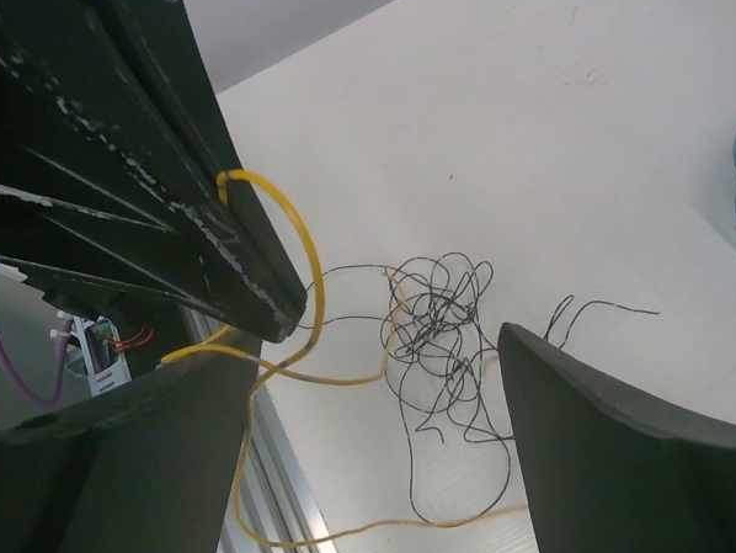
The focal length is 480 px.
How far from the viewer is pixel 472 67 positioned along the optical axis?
58.5cm

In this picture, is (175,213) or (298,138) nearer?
(175,213)

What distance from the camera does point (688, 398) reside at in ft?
1.28

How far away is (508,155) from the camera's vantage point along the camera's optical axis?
1.708 ft

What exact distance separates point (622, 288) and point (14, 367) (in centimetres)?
63.6

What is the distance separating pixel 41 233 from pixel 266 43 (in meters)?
0.68

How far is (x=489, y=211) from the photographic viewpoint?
495 mm

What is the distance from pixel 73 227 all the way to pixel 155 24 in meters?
0.05

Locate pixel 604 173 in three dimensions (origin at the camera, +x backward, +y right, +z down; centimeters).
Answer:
(-49.2, 24.8, -10.8)

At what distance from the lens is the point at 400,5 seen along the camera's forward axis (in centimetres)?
65.9

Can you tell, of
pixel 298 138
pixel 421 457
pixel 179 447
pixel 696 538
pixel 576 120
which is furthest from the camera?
pixel 298 138

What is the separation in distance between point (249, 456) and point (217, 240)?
0.39 meters

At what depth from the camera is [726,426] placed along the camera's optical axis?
0.239 ft

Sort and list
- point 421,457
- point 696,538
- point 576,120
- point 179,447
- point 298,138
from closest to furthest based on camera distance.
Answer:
1. point 696,538
2. point 179,447
3. point 421,457
4. point 576,120
5. point 298,138

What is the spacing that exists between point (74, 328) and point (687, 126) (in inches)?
27.63

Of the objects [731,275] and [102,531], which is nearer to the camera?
[102,531]

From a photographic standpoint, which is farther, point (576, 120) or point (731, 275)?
point (576, 120)

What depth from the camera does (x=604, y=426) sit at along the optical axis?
7.9cm

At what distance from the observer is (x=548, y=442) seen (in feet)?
0.34

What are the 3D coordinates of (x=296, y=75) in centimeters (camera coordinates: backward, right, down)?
(-63.4, -9.3, -26.4)

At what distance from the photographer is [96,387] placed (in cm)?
49.9

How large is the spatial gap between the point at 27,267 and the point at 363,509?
36.1 centimetres

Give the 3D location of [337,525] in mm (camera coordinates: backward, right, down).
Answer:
(-399, -25, 209)
